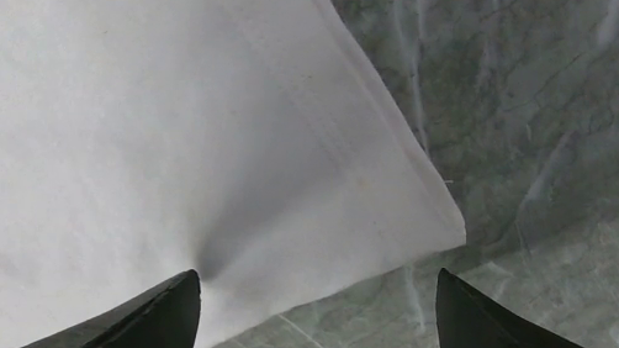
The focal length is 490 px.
gripper lateral delta to the cloth seen at (x=115, y=117): 5.1 cm to the left.
remaining stroke from the gripper tips to the cloth seen at (x=115, y=117): 2.0 cm.
